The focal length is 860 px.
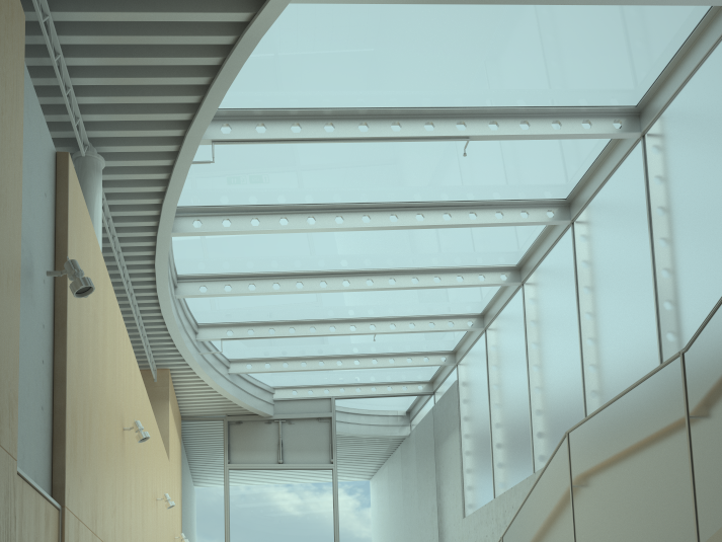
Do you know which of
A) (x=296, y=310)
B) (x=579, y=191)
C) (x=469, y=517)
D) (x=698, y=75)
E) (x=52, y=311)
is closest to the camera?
(x=52, y=311)

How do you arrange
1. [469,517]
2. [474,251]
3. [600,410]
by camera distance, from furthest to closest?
1. [469,517]
2. [474,251]
3. [600,410]

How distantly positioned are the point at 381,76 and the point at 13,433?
518 cm

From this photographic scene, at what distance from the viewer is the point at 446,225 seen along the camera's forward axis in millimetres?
10102

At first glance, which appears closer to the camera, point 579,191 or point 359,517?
point 579,191

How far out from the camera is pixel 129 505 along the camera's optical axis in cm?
730

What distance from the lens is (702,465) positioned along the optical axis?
4095 millimetres

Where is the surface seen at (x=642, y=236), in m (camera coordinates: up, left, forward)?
(0.29, -2.64, 8.58)

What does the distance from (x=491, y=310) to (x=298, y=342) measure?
3057 millimetres

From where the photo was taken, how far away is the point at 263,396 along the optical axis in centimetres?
1566

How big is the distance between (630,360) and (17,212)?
6.20 m

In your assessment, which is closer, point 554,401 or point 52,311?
point 52,311

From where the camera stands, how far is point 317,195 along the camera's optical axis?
9672 millimetres

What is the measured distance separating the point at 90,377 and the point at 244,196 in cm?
416

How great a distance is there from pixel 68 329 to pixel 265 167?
4339 mm

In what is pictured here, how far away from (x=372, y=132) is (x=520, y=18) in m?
1.57

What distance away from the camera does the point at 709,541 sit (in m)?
3.90

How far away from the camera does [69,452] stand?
4.74 m

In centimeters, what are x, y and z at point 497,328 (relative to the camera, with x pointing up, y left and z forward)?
(-82, -198, 1285)

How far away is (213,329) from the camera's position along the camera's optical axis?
12813 millimetres

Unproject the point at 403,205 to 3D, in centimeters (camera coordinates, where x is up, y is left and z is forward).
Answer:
(66, -46, 1005)

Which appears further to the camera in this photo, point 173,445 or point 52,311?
point 173,445

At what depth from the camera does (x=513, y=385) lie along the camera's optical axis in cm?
1190
